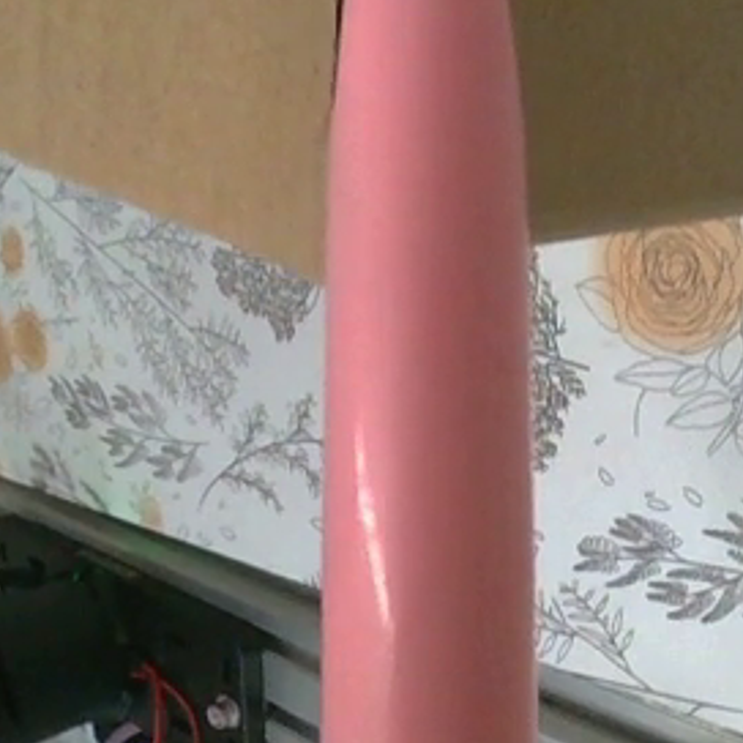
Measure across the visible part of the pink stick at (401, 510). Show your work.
Physical size: about 1.2 cm
Edge pixels: (326, 510), (531, 510)
Size in the image = 531 - 326 = 205 px
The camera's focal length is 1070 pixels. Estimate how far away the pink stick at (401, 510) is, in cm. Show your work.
Depth = focal length * physical size / size in the image = 1070 * 1.2 / 205 = 6.3 cm
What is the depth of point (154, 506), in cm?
43.4
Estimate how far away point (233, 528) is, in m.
0.398
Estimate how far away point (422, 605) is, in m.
0.058
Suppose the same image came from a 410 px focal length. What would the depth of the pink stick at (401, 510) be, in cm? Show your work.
Depth = focal length * physical size / size in the image = 410 * 1.2 / 205 = 2.4 cm
